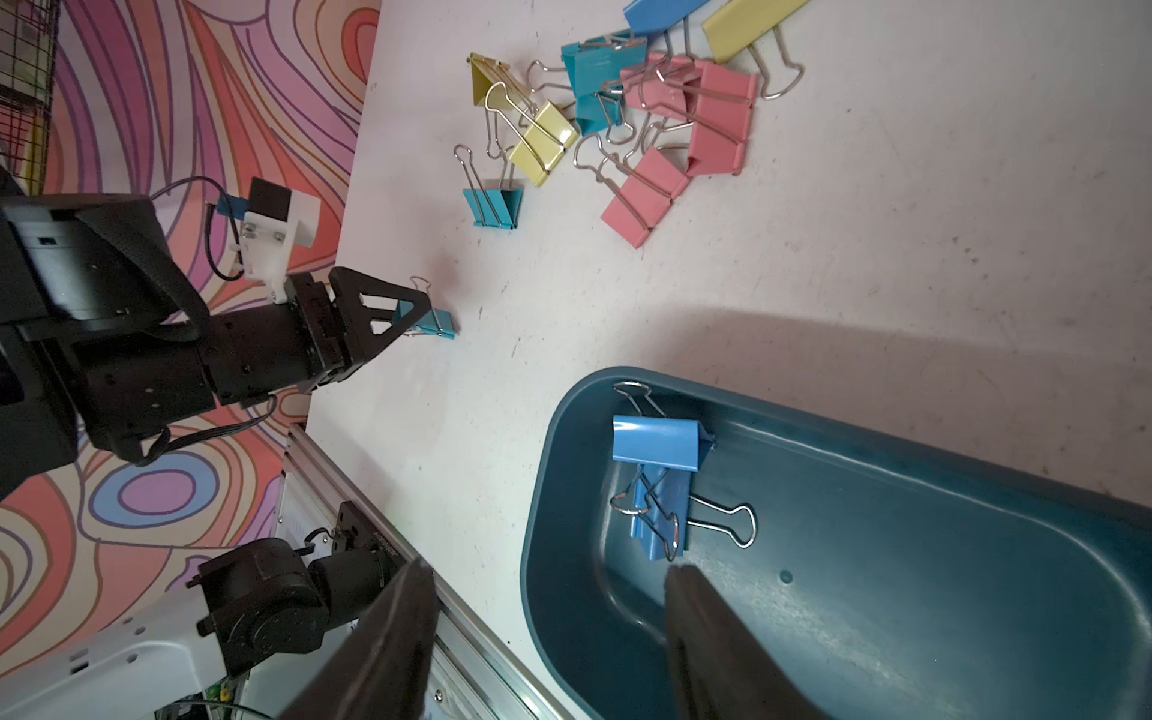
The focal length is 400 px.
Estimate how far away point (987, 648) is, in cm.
16.3
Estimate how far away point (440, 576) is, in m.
0.377
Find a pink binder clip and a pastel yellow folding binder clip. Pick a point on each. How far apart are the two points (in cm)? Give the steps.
Pink binder clip: pixel (654, 186), depth ≈ 25.9 cm
Pastel yellow folding binder clip: pixel (549, 136), depth ≈ 31.8 cm
Difference in the image plane ≈ 9.1 cm
Depth difference = 31.8 - 25.9 = 5.9 cm
Straight-line distance = √(difference in the image plane² + depth difference²) = √(9.1² + 5.9²) = 10.8 cm
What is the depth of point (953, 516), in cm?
17.2
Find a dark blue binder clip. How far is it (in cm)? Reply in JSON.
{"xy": [666, 443], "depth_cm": 22.2}
